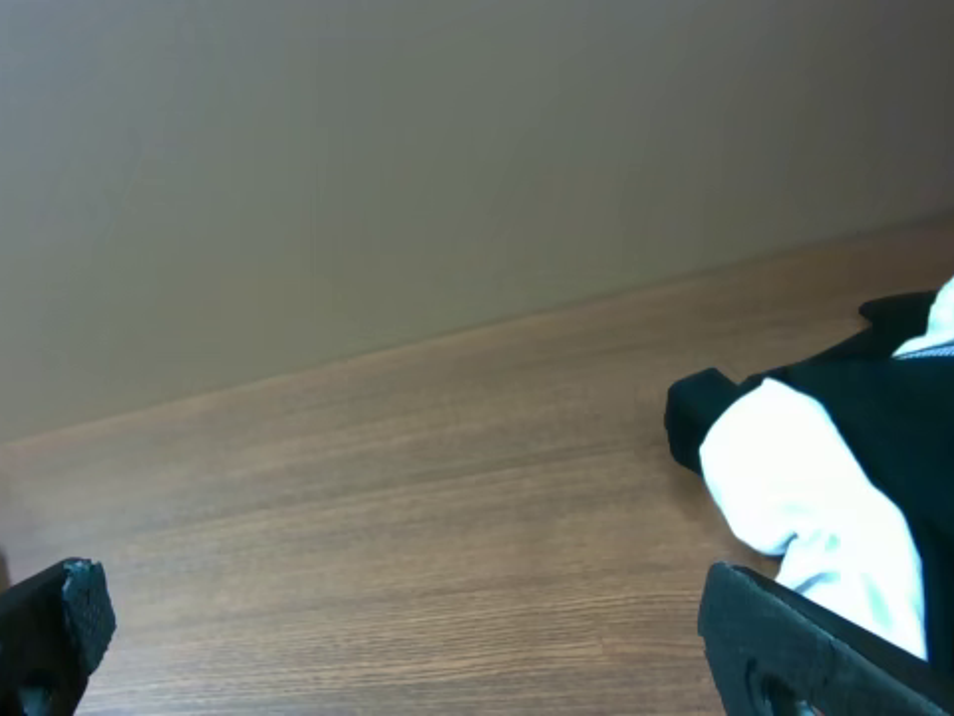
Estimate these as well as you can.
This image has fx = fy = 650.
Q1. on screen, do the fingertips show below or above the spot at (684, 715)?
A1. Above.

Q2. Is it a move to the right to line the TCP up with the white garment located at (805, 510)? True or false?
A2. True.

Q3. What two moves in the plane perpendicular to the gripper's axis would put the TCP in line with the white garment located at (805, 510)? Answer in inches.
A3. Right 6.9 inches and down 4.3 inches.

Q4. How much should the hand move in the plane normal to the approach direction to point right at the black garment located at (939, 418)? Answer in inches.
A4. Right 10.5 inches and down 3.6 inches.

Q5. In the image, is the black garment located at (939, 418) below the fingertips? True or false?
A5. False.

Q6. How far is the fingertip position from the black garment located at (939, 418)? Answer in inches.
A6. Approximately 13.8 inches.

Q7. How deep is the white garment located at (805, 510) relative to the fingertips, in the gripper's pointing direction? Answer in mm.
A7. Approximately 159 millimetres.

